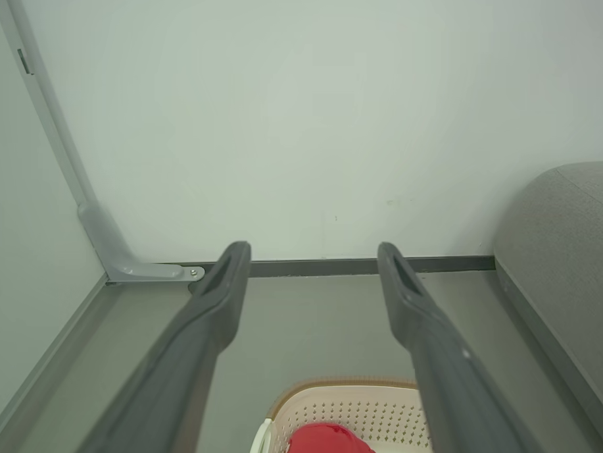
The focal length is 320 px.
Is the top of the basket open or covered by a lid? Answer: Open
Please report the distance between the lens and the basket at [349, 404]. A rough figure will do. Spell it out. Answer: forty-four centimetres
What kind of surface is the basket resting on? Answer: A plain grey floor
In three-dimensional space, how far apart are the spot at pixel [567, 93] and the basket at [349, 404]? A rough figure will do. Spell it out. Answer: sixty-five centimetres
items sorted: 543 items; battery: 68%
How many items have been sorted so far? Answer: 543 items
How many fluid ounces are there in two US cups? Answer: Two US cups hold 16 US fluid ounces.
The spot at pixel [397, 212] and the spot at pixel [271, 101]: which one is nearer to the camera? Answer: the spot at pixel [271, 101]
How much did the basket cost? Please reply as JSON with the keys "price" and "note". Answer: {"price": null, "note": "The photo can't show what the basket cost."}
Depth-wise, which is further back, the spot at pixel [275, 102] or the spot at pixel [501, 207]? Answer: the spot at pixel [501, 207]
